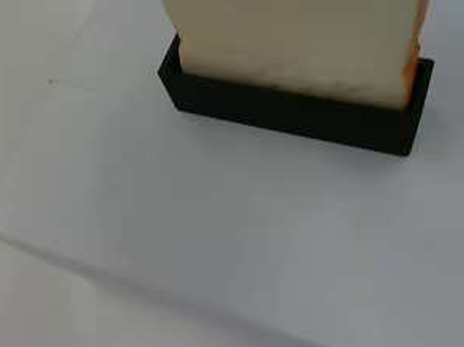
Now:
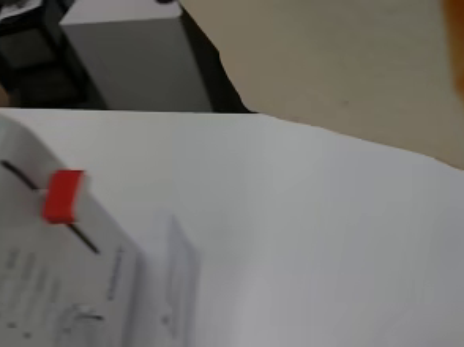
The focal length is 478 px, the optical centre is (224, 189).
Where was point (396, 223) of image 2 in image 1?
[77, 31]
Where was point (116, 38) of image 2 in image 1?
out of view
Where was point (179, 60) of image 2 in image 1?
out of view
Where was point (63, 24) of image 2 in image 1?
out of view
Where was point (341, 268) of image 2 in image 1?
[33, 89]
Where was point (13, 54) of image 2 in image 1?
out of view
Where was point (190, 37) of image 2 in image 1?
out of view
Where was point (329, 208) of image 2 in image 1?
[16, 40]
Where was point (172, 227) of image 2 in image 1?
out of view
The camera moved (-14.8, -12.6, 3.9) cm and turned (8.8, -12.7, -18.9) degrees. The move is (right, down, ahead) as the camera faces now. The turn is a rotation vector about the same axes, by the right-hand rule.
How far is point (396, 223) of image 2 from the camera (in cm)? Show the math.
In image 1: (77, 31)
Lens distortion: small
With the camera's turn undone = (77, 31) rotated by (-8.8, 12.7, 18.9) degrees = (232, 92)
Parallax in x = 232 - 396 = -164 px
Pixels from centre = 232 - 224 = 8 px
Depth = (focal length × move right - pixels from centre × move ahead) / parallax = (478 × (-14.8) - 8 × 3.9) / (-164) = (-7074.4 - 31.2) / (-164) = -7105.6 / (-164) = 43.3 cm
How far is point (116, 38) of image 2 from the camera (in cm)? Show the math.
In image 1: out of view, so can't triangulate
Depth ≈ 151.9 cm
